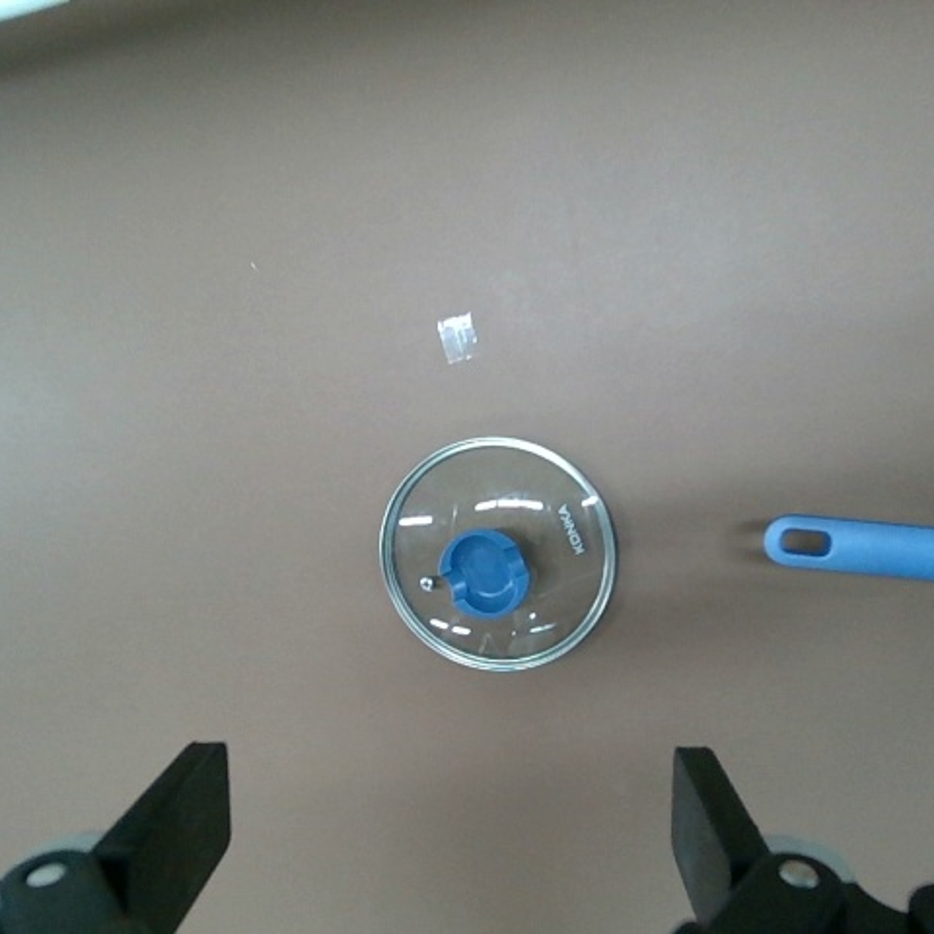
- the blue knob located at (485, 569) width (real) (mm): 51
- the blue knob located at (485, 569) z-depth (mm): 498
